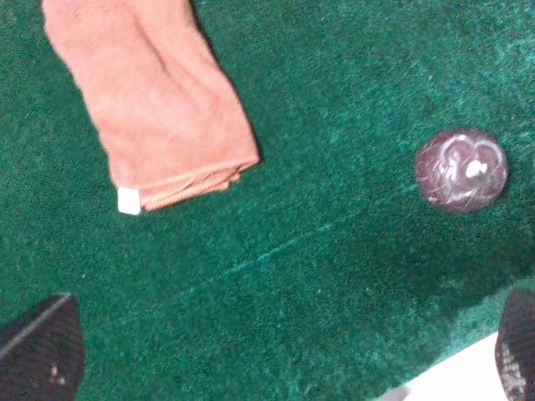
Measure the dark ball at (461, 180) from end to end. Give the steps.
Physical size ≈ 5.8 cm
Edges: (457, 131), (465, 212)
Apparent size = √((465 - 457)² + (212 - 131)²) = 81 px
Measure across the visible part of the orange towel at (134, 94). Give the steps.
Physical size ≈ 10.0 cm
Edges: (89, 113), (215, 61)
Apparent size = √((215 - 89)² + (113 - 61)²) = 136 px
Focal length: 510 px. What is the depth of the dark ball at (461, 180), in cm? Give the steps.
Distance from the camera = focal length × physical size / apparent size = 510 × 5.8 / 81 = 36.5 cm
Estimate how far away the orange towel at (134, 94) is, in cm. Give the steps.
Distance from the camera = focal length × physical size / apparent size = 510 × 10.0 / 136 = 37.5 cm
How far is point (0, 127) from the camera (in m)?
0.387
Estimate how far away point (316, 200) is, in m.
0.391
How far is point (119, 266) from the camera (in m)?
0.388
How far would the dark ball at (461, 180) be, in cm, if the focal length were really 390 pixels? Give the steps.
Distance from the camera = focal length × physical size / apparent size = 390 × 5.8 / 81 = 27.9 cm
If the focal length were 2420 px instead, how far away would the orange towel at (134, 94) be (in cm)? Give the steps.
Distance from the camera = focal length × physical size / apparent size = 2420 × 10.0 / 136 = 177.9 cm
